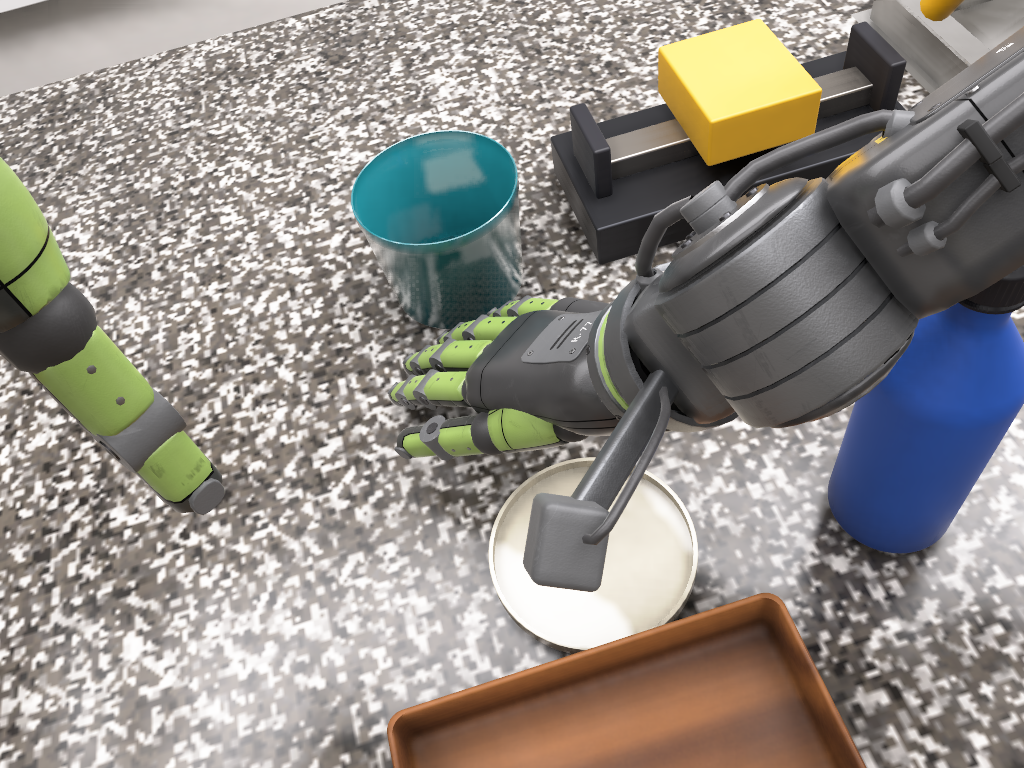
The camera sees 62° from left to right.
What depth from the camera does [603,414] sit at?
0.35 m

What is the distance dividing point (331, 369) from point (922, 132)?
379 millimetres

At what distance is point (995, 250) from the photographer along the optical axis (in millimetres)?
233

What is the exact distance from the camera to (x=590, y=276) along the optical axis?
54.7cm

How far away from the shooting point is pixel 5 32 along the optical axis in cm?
88.3

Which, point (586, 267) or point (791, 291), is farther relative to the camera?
point (586, 267)

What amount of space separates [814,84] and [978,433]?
263 mm

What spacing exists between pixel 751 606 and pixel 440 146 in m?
0.33

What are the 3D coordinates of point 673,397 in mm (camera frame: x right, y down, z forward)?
(59, 5, 312)

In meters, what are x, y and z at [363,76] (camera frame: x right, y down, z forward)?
(-0.124, -0.257, 0.714)

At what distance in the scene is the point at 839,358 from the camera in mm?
250

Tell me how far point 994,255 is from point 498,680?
253 mm

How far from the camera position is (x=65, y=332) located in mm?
189

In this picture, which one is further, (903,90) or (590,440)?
(903,90)

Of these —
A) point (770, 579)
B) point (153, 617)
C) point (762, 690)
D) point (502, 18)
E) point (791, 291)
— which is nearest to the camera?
point (791, 291)

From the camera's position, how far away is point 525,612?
418mm

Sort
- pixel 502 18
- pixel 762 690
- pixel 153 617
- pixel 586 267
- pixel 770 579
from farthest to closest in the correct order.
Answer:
pixel 502 18
pixel 586 267
pixel 153 617
pixel 770 579
pixel 762 690

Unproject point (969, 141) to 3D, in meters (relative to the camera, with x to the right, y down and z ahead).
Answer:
(0.118, -0.062, 0.220)

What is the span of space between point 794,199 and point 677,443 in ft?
0.73

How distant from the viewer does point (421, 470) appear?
478 mm

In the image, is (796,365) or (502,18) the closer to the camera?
(796,365)

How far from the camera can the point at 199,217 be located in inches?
24.98

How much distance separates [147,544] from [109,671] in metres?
0.07
